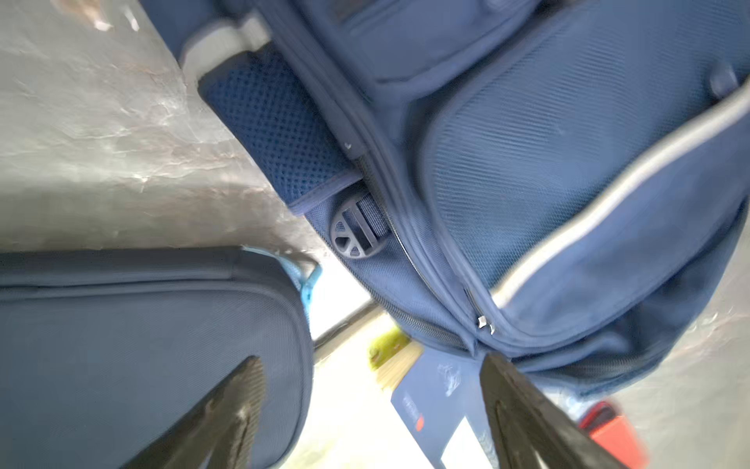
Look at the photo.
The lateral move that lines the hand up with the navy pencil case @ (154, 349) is 10 centimeters to the left.
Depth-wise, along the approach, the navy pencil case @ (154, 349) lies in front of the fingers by 2 centimeters.
